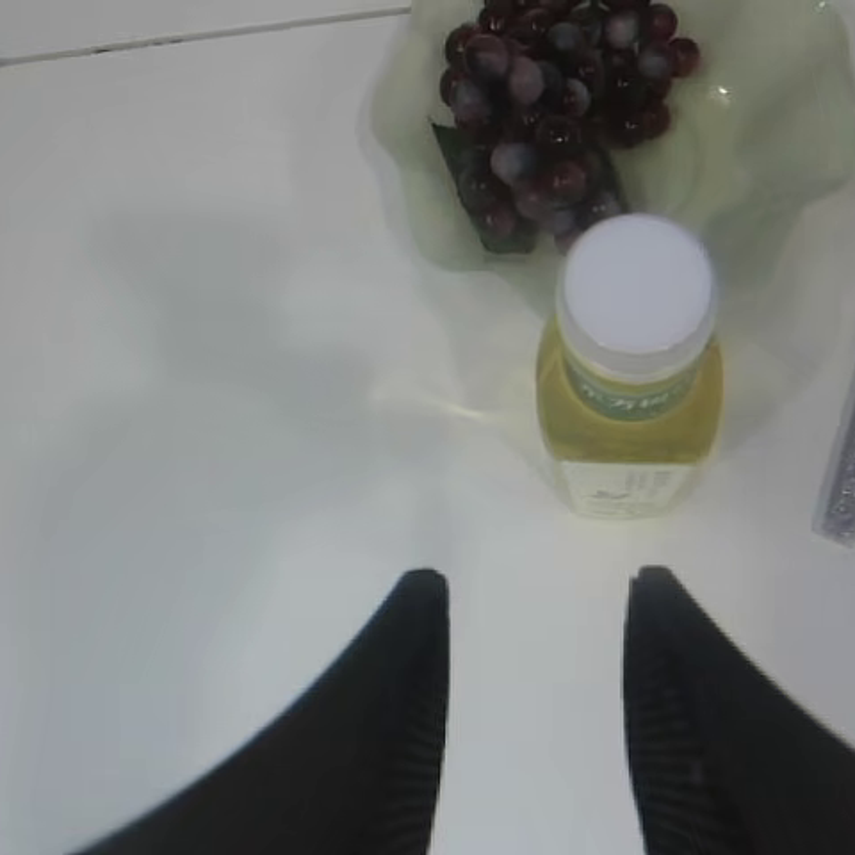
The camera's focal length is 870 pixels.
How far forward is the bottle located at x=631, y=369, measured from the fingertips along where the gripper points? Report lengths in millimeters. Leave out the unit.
108
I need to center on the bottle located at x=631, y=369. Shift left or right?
right
